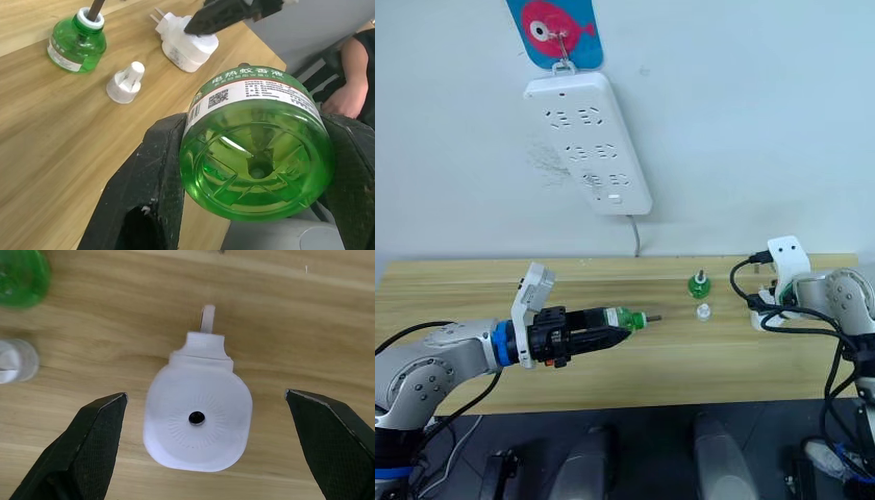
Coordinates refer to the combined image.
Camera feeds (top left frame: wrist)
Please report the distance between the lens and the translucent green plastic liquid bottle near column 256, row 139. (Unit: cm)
About 7.9 centimeters.
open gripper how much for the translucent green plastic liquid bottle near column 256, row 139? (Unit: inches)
About 1.6 inches.
